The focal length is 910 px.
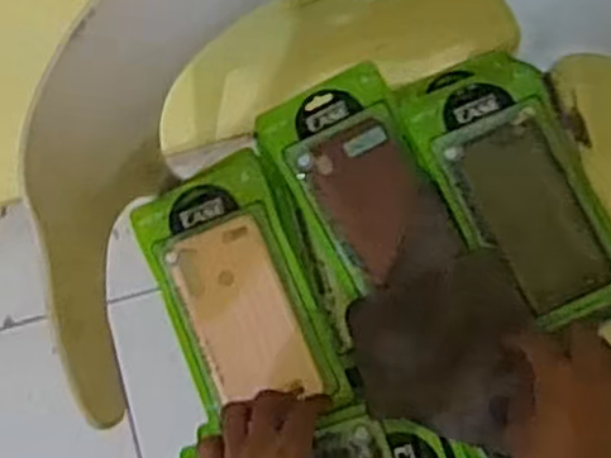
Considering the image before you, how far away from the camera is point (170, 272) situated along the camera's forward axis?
0.729 m

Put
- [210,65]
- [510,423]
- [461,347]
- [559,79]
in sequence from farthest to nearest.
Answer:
[559,79] → [210,65] → [461,347] → [510,423]

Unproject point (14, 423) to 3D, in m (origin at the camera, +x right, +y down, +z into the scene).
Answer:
(-0.441, 0.295, 1.359)

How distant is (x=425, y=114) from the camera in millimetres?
758

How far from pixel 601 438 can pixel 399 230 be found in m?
0.232

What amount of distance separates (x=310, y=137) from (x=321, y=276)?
0.117m

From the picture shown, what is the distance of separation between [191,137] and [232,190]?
48.6cm

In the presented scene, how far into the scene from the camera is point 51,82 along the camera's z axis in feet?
1.907

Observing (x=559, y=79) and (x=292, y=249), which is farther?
(x=559, y=79)

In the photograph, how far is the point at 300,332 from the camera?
726mm

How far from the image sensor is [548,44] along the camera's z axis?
714mm

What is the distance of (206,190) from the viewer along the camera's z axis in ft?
2.487

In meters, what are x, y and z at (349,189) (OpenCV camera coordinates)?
(0.036, -0.033, 0.753)

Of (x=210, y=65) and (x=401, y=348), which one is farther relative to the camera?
(x=210, y=65)

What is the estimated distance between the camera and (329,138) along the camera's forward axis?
0.759 meters

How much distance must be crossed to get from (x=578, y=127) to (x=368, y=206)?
0.600m

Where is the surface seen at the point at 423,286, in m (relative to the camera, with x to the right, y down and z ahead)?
(0.093, 0.045, 0.727)

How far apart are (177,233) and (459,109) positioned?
254 mm

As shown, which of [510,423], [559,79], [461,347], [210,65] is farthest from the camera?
[559,79]

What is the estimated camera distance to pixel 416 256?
2.405 feet

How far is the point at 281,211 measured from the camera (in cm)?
75.0

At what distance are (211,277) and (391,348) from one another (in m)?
0.153

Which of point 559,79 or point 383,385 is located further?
point 559,79
